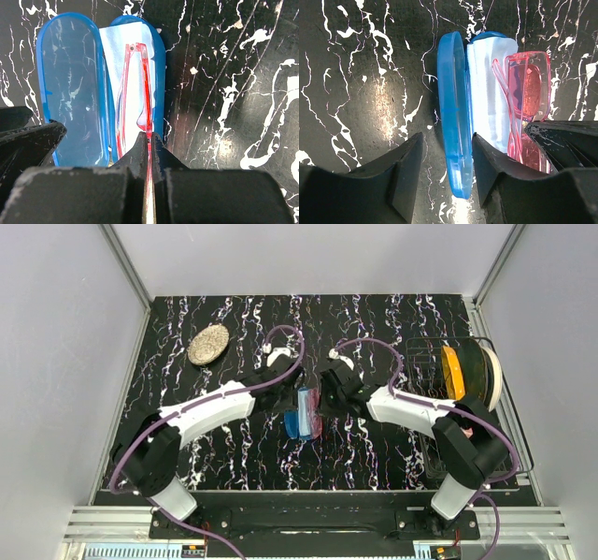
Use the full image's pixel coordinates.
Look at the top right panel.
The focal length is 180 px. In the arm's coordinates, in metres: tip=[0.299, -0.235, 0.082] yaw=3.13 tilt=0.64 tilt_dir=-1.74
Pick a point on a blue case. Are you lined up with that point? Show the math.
Blue case: at (455, 117)
Spot straight below the gripper: (447, 137)
Error right in the picture: about 0.007 m
Error up in the picture: about 0.018 m
Picture right, in the arm's axes = (cos(yaw), sin(yaw)) = (cos(3.13), sin(3.13)) = (-1.000, 0.012)
Picture up, in the arm's axes = (-sin(yaw), cos(yaw)) = (-0.012, -1.000)
Move = error right * picture right + error up * picture up = 0.007 * (-1.000, 0.012) + 0.018 * (-0.012, -1.000) = (-0.007, -0.018) m
Target = tip + move = (0.299, -0.235) + (-0.007, -0.018) = (0.292, -0.253) m
Length of the move = sqrt((-0.007)^2 + (-0.018)^2) = 0.019 m
Lined up (within 0.02 m)? 0.019 < 0.02, so yes
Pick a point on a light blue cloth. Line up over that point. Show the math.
Light blue cloth: at (491, 93)
Spot straight below the gripper: (447, 137)
Error right in the picture: about 0.049 m
Error up in the picture: about 0.032 m
Picture right, in the arm's axes = (cos(yaw), sin(yaw)) = (cos(3.13), sin(3.13)) = (-1.000, 0.012)
Picture up, in the arm's axes = (-sin(yaw), cos(yaw)) = (-0.012, -1.000)
Move = error right * picture right + error up * picture up = 0.049 * (-1.000, 0.012) + 0.032 * (-0.012, -1.000) = (-0.049, -0.031) m
Target = tip + move = (0.299, -0.235) + (-0.049, -0.031) = (0.250, -0.266) m
Length of the move = sqrt((-0.049)^2 + (-0.031)^2) = 0.058 m
Lined up before the move (within 0.02 m)? 0.058 >= 0.02, so no
